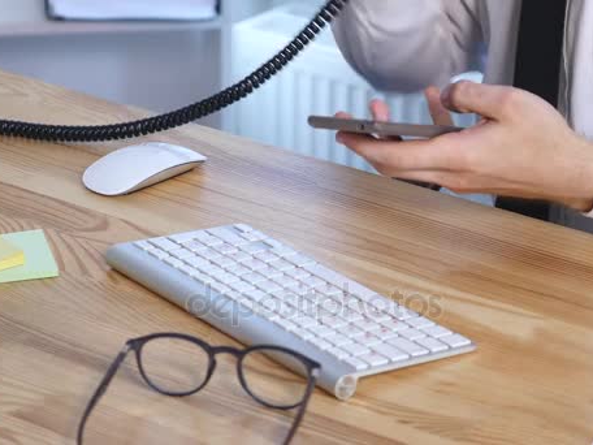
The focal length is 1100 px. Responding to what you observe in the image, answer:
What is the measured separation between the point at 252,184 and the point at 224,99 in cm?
19

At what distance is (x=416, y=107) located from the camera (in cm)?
227

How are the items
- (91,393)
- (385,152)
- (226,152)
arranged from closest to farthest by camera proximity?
(91,393) → (385,152) → (226,152)

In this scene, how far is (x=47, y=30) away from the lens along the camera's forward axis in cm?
213

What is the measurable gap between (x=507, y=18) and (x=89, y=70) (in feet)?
4.15

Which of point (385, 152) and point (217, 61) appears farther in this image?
point (217, 61)

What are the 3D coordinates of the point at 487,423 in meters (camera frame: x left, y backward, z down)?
(-0.12, -0.71, 0.13)

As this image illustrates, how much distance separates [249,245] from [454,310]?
0.18m

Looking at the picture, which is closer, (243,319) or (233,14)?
(243,319)

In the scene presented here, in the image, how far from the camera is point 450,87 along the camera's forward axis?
100cm

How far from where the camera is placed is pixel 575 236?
3.29 feet

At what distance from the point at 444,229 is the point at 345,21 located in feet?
1.86

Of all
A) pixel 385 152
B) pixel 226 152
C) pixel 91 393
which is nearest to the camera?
pixel 91 393

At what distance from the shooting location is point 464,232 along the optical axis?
3.29 ft

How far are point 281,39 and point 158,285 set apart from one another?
1.53 metres

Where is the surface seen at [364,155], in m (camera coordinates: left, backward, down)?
(-0.06, -1.01, -0.06)

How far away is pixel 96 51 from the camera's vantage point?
7.90 ft

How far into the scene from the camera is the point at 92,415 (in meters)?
0.71

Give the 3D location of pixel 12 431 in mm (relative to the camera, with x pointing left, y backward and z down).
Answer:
(179, -693, 131)

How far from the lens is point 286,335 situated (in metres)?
0.77

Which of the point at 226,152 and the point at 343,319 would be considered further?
the point at 226,152

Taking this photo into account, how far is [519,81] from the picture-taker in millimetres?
1300

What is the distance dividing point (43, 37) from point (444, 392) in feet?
5.93
